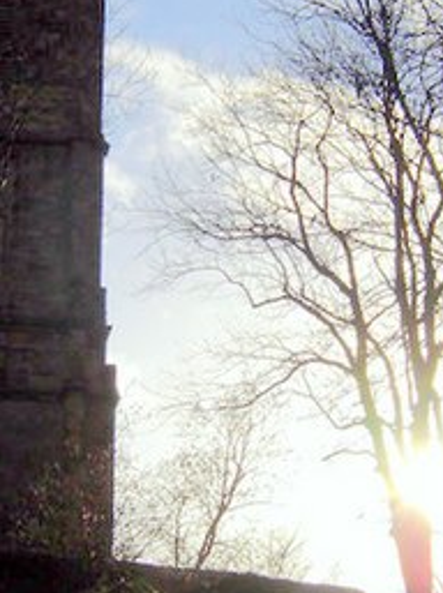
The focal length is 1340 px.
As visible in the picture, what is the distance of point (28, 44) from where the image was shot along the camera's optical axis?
110 ft

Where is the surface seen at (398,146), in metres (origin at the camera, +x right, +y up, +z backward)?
(2.65, 2.26, -20.17)

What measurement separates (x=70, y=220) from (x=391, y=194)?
12434 millimetres

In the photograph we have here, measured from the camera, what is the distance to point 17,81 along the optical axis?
32.6 m

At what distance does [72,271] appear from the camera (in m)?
31.2

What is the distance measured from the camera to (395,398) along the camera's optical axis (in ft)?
74.8

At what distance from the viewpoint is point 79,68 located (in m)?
33.5

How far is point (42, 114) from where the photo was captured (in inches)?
1293

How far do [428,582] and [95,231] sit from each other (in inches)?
551

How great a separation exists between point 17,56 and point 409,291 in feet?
49.8

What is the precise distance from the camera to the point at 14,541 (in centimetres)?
2630

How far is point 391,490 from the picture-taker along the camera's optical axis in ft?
71.7

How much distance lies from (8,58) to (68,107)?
1.92 meters

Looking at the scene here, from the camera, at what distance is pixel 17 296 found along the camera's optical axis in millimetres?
30964

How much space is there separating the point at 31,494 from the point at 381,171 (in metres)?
11.2

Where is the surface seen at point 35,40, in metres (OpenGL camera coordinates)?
(-4.68, 6.46, -33.52)

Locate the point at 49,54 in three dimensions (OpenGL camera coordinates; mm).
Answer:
(-4321, 6090, -33444)

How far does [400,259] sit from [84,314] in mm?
11393
